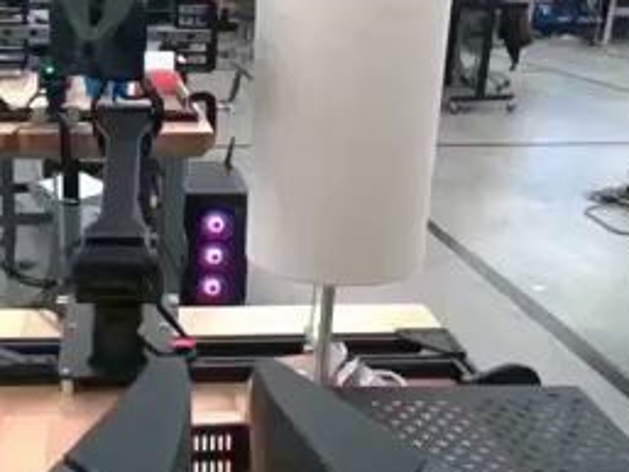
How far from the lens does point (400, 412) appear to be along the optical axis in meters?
0.56

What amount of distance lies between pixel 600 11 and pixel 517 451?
5.95m

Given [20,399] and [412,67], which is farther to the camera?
[20,399]

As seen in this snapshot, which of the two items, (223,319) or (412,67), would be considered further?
(223,319)

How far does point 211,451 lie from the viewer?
0.67m

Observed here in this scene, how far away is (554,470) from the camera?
512 millimetres

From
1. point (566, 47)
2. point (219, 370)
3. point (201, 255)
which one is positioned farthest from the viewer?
point (566, 47)

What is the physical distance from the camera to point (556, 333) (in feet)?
10.07

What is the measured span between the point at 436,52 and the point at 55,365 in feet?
1.57

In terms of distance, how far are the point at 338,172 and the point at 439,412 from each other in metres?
0.20

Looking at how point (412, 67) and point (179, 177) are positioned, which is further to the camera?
point (179, 177)

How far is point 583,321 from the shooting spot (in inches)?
125.44

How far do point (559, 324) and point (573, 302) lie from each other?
0.23 m

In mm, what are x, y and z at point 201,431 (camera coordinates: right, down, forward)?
(-96, 167, 668)

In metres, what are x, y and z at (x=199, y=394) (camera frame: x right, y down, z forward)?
(-0.120, 0.165, 0.814)

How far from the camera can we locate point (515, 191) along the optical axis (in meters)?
4.81

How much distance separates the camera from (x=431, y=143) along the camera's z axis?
688mm

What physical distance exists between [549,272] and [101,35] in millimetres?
3291

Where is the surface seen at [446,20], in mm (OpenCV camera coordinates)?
(99, -169, 663)

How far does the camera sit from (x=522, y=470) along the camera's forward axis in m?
0.51

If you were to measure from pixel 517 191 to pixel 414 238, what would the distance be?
425.2cm

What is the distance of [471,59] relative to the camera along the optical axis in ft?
19.92

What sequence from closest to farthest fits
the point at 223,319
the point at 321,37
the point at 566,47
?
the point at 321,37
the point at 223,319
the point at 566,47
